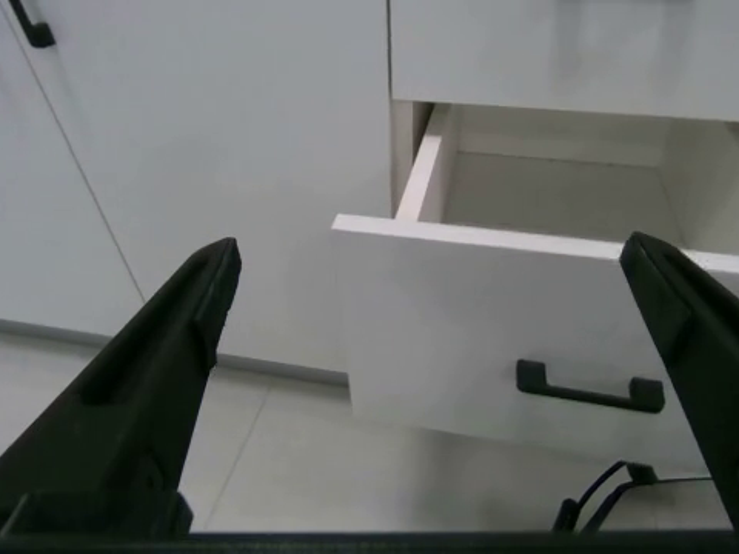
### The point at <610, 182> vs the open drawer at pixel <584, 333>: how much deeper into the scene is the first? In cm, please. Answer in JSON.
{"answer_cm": 32.3}

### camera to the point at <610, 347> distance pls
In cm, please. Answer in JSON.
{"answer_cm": 33.0}

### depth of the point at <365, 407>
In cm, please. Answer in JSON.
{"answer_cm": 43.3}

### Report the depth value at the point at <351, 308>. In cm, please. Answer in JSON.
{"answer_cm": 36.0}

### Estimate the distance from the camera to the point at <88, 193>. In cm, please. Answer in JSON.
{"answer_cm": 64.0}

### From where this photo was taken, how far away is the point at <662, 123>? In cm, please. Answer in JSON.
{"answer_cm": 64.2}

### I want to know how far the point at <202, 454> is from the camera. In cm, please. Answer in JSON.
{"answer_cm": 78.5}

